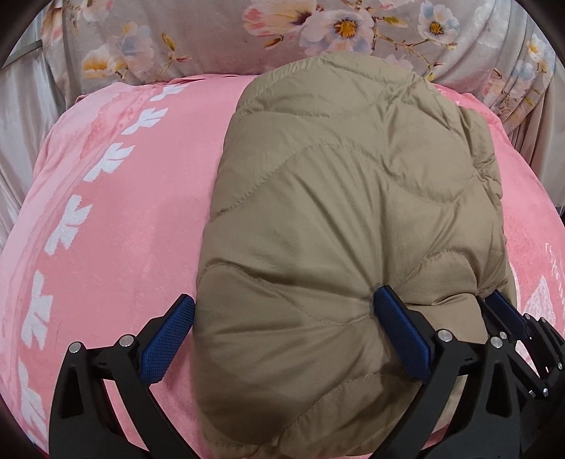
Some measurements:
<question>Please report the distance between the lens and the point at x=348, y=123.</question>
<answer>Approx. 4.9 in</answer>
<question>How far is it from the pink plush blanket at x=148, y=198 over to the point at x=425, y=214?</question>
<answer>Approx. 10.9 in</answer>
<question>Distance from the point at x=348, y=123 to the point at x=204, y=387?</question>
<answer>Approx. 6.7 in</answer>
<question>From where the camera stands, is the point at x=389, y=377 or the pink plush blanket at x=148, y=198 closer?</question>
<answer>The point at x=389, y=377</answer>
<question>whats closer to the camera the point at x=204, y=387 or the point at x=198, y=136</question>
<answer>The point at x=204, y=387</answer>
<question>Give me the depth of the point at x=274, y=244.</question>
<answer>Approx. 3.9 in</answer>
